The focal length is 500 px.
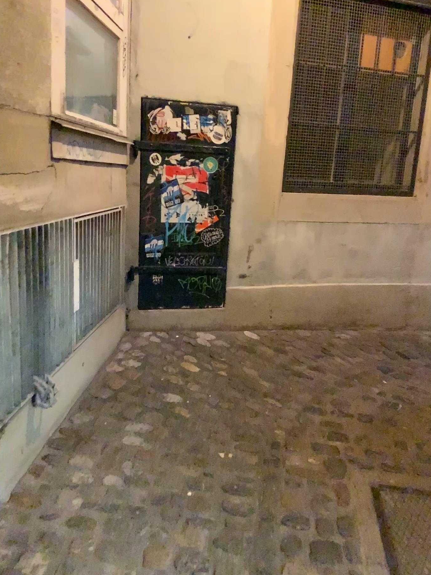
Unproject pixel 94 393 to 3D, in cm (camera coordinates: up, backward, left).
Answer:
(-50, -239, 58)

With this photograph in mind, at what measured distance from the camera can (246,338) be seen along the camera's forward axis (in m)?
3.27

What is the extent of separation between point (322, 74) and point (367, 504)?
8.52 feet

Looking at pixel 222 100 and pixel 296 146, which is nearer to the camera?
pixel 222 100

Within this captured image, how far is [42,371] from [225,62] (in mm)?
2082

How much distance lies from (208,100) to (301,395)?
1780 millimetres

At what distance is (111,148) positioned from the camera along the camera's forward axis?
8.44 ft

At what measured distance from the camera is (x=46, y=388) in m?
1.96

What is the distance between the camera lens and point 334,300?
11.7 ft

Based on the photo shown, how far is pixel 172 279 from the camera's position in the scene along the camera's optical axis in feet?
10.4

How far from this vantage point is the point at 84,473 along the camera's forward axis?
1.85 metres

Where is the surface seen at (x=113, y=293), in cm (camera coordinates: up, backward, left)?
(-3, -286, 58)

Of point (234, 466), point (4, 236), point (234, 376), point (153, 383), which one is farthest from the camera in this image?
point (234, 376)

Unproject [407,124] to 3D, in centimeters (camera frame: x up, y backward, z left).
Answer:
(118, -362, -139)

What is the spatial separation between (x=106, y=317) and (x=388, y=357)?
176 centimetres

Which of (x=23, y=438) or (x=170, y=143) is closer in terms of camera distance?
(x=23, y=438)

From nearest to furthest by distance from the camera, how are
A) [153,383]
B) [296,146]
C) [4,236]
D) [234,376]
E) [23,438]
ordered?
[4,236]
[23,438]
[153,383]
[234,376]
[296,146]

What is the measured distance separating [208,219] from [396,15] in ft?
6.24

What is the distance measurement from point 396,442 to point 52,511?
4.69 feet

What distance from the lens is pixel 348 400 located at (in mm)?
2562

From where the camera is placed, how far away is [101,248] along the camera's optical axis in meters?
2.56

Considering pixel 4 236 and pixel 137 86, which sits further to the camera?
pixel 137 86

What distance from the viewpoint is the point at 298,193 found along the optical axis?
11.0 feet
